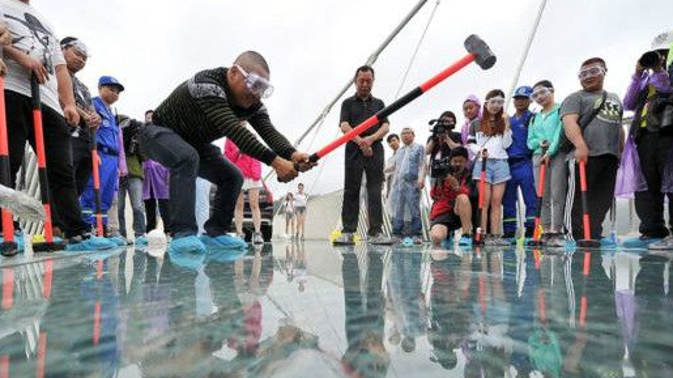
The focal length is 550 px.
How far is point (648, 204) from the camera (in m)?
4.148
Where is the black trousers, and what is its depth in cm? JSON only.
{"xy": [52, 154], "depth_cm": 340.8}
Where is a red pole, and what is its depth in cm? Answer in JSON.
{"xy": [3, 164], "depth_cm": 266.1}
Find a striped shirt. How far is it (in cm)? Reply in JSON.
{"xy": [220, 118], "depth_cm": 324.4}
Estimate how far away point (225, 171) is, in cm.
383.0
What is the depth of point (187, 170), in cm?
338.3
